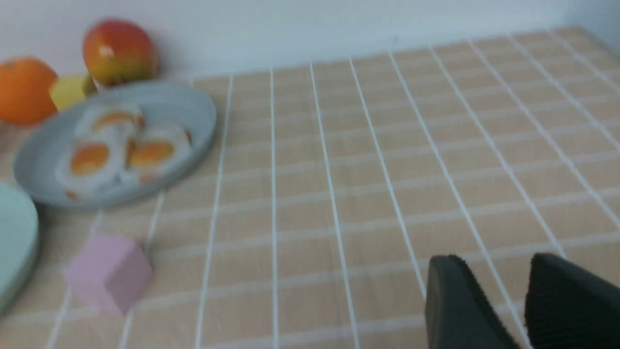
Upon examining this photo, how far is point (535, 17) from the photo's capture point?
0.544 metres

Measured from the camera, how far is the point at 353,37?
0.553 m

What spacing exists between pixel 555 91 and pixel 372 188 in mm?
223

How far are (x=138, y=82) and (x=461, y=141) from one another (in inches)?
14.22

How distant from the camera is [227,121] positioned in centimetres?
45.5

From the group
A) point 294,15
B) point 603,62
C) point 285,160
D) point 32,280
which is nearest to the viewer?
point 32,280

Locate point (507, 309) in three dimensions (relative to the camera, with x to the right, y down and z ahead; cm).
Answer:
(11.2, 7.6, 26.4)

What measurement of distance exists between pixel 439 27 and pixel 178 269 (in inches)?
16.90

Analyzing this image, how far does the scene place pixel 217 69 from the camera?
1.803ft

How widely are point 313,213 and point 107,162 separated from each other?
7.96 inches

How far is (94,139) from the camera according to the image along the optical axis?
0.436 metres

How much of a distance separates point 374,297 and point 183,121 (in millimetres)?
285

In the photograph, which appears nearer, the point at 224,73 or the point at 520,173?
the point at 520,173

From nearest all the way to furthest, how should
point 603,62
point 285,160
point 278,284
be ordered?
point 278,284, point 285,160, point 603,62

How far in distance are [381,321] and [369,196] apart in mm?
110

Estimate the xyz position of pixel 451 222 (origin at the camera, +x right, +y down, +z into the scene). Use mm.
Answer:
(96, 29, 320)

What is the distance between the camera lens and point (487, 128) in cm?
39.9

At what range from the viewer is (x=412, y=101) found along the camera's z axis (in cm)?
44.7

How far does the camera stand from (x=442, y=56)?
0.512 meters

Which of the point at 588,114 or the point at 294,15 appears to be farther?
the point at 294,15

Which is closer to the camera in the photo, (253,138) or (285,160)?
(285,160)

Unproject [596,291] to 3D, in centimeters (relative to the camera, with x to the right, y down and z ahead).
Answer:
(5.7, 2.2, 9.1)

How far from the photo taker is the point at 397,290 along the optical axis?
282 mm
